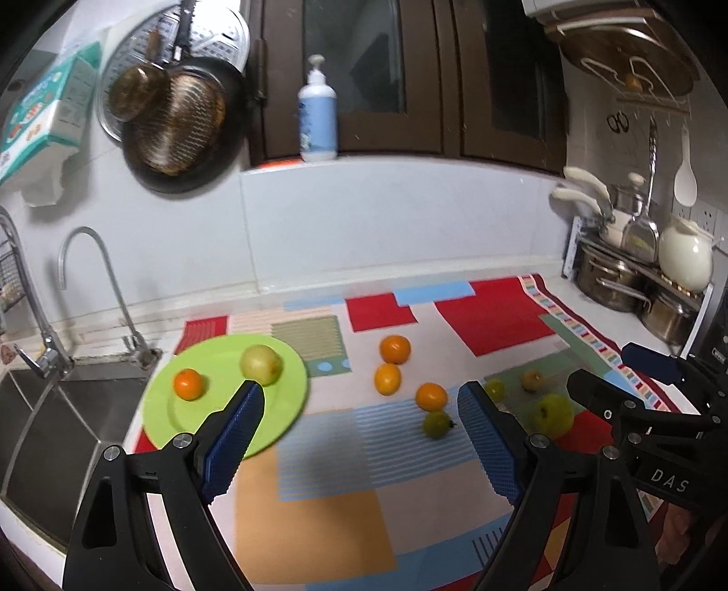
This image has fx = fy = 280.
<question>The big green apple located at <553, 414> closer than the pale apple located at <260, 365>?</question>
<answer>yes</answer>
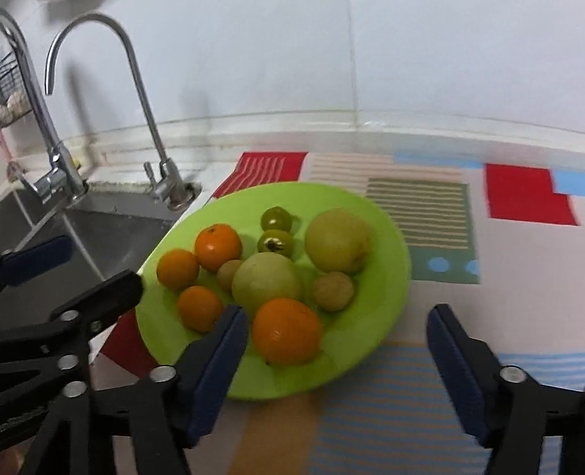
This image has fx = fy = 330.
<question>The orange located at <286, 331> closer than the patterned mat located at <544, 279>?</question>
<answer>yes</answer>
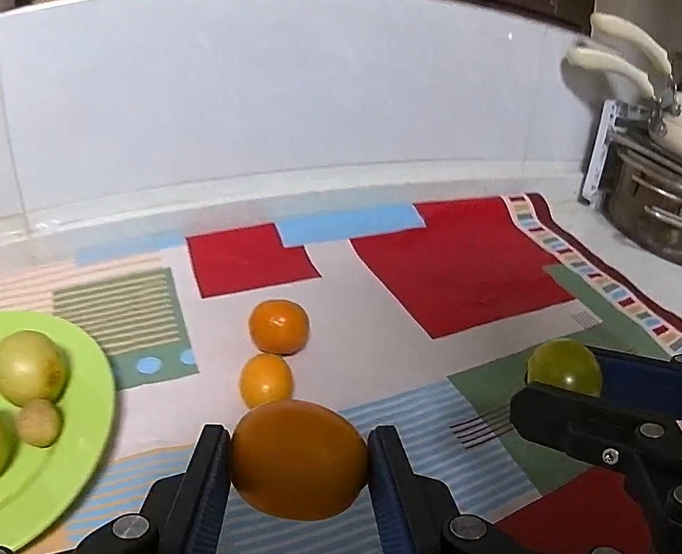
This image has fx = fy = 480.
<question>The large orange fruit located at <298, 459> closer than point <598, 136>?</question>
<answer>yes</answer>
